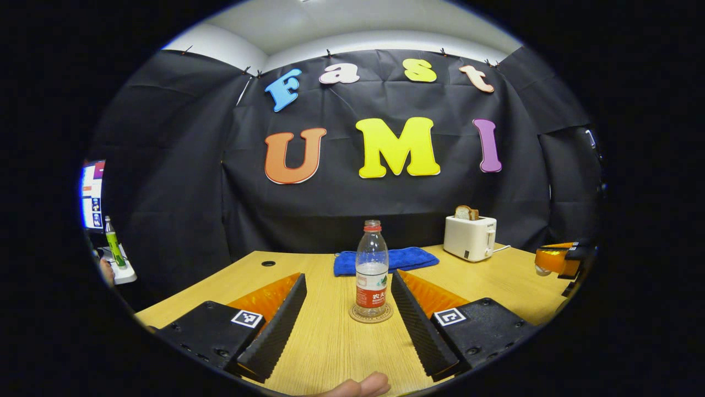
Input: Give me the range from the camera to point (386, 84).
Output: ~67.2 cm
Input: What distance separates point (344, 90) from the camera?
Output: ~69.2 cm
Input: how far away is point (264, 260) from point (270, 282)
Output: ~19.8 cm
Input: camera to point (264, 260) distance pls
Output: ~57.7 cm
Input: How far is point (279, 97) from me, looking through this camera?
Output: ~75.5 cm
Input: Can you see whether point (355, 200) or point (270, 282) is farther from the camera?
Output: point (355, 200)
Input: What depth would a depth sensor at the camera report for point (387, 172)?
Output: ~67.0 cm
